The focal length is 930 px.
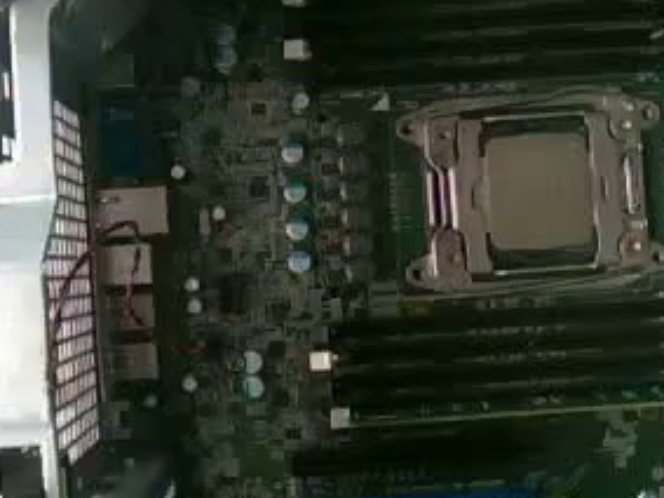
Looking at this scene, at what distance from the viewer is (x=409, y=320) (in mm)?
355

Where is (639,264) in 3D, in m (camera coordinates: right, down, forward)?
(0.118, 0.006, 0.358)

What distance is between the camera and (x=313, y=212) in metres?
0.356

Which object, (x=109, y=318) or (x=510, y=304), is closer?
(x=109, y=318)

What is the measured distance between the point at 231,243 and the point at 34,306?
0.511 ft

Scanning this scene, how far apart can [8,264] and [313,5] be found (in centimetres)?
19.0

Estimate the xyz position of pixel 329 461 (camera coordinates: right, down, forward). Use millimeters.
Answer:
(-1, 80, 352)

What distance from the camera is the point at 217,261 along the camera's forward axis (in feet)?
1.166

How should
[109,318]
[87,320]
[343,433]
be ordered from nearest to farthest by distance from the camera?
[87,320] → [109,318] → [343,433]

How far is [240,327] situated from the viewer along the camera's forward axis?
35.5cm

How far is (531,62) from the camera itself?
0.359 metres

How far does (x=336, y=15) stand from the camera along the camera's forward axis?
0.356m

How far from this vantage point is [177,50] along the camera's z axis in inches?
14.01

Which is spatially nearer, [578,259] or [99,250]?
[99,250]

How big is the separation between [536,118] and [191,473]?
0.618 ft

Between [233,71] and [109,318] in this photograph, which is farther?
[233,71]

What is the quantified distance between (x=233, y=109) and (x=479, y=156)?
0.096 m

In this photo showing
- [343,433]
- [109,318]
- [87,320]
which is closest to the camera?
[87,320]

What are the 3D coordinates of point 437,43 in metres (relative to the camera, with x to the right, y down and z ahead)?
(0.041, -0.079, 0.359)

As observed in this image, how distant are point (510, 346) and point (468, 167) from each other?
0.228 feet

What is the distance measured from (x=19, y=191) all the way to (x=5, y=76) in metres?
0.028

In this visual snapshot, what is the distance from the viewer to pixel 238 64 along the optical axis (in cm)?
35.6

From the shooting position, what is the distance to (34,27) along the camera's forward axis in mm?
220
